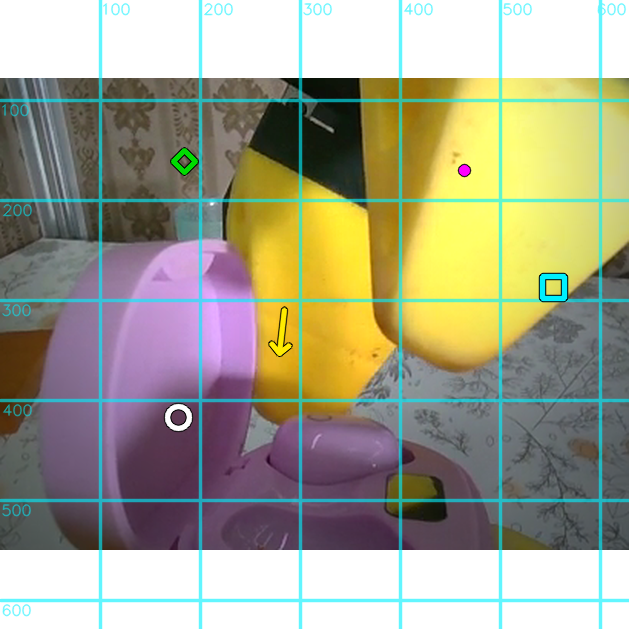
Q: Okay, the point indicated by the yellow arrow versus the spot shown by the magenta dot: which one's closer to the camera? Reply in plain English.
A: Between the spot shown by the magenta dot and the point indicated by the yellow arrow, the nearer to the camera turns out to be the spot shown by the magenta dot.
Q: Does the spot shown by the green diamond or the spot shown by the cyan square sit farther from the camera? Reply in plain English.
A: Of the pair the spot shown by the green diamond and the spot shown by the cyan square, the one farther out is the spot shown by the green diamond.
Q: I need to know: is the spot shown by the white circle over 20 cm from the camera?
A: no
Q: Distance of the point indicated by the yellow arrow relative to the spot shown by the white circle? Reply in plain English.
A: The vector from the spot shown by the white circle to the point indicated by the yellow arrow has a length of 3.2 cm.
